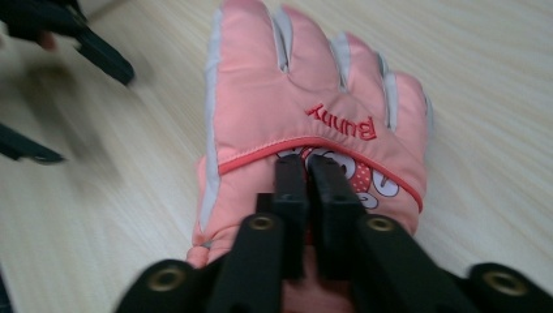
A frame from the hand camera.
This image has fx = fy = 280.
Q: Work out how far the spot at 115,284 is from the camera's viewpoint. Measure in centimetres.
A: Looks like 17.2 cm.
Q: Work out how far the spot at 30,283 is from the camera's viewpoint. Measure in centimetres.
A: Looks like 18.0 cm.
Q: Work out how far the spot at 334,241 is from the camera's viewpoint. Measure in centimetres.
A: Looks like 7.4 cm.
